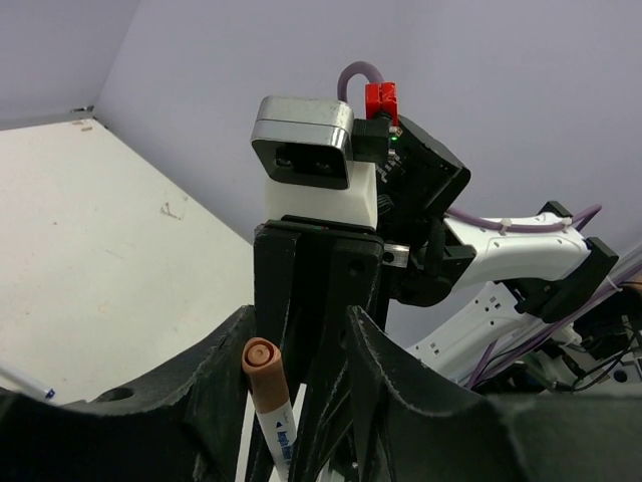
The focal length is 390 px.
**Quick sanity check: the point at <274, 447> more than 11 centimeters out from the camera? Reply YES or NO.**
YES

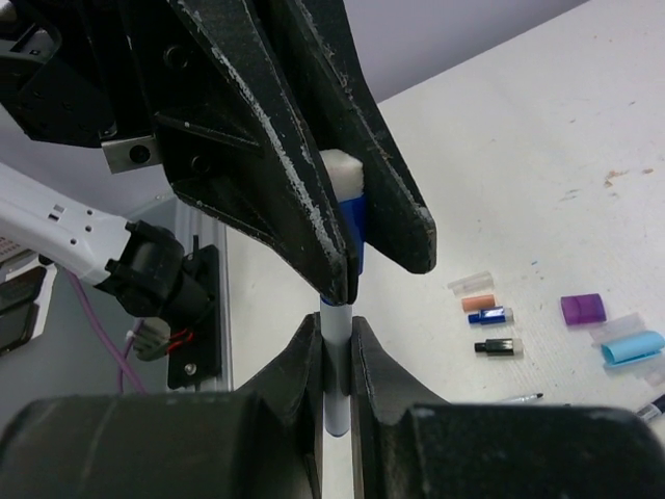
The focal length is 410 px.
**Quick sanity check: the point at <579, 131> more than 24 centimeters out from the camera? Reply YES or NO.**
YES

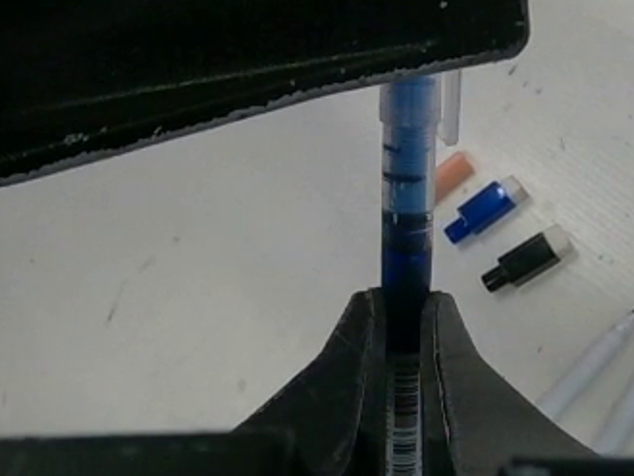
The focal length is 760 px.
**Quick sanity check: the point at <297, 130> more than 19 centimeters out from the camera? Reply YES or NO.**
YES

